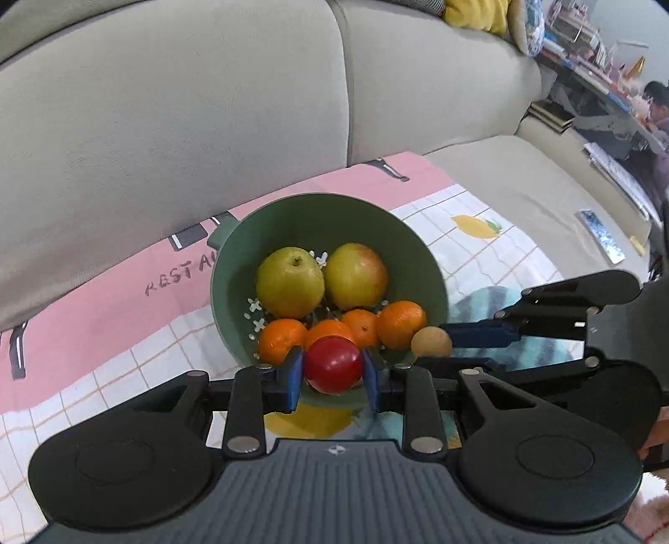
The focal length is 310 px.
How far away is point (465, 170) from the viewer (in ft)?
1.727

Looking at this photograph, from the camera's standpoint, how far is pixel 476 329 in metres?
0.187

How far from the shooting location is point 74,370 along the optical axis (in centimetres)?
21.4

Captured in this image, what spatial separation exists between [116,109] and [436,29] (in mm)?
552

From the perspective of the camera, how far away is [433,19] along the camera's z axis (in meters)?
0.426

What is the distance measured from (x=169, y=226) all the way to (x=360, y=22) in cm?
39.8

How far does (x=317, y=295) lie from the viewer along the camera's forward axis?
26.8 centimetres

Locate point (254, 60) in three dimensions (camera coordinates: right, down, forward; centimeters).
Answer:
(-9.7, -25.9, 29.6)

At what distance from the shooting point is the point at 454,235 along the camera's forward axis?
380 millimetres

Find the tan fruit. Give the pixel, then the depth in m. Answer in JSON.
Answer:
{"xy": [431, 342], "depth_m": 0.193}

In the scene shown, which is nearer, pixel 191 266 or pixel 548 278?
pixel 191 266

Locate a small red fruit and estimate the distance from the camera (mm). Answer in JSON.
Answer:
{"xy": [333, 364], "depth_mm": 135}

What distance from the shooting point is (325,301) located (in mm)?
305

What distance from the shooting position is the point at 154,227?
317mm

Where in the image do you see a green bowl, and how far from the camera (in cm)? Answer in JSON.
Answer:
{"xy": [401, 234], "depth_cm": 29.7}

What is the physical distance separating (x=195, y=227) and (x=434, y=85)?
48.1cm

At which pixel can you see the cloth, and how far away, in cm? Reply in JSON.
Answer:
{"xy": [104, 293], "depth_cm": 27.3}

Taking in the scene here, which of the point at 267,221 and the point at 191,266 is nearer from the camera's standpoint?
the point at 267,221

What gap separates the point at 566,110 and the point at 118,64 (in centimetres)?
135.4

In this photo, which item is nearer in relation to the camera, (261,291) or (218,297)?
(218,297)

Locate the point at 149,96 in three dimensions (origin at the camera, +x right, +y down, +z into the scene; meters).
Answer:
(-0.194, -0.191, 0.243)
